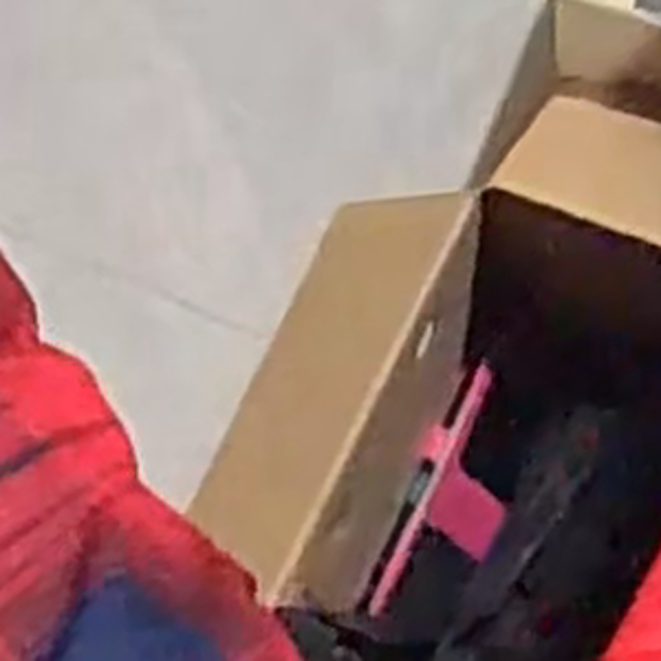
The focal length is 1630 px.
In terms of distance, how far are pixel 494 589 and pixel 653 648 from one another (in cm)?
35.3

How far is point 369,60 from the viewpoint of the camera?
1153mm

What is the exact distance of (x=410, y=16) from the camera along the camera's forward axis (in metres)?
1.134

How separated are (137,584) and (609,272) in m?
0.508

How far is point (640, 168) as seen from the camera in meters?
0.778

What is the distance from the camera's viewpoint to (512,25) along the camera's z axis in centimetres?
110.3

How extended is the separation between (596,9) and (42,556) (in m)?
0.576

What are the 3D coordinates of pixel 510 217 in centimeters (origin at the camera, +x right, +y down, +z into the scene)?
(8.4, -5.3, 75.7)

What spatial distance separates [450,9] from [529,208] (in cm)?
40.2

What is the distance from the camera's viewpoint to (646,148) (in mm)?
788

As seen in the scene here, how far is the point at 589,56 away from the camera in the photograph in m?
0.814

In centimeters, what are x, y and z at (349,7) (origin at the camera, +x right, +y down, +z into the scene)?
(1.3, -23.2, 115.7)

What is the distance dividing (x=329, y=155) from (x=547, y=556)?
1.635 feet

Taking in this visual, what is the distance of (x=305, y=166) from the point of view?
1.183m

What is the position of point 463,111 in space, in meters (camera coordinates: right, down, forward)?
(0.093, -0.153, 1.122)

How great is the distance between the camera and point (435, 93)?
1.131 m

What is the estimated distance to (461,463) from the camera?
843 mm
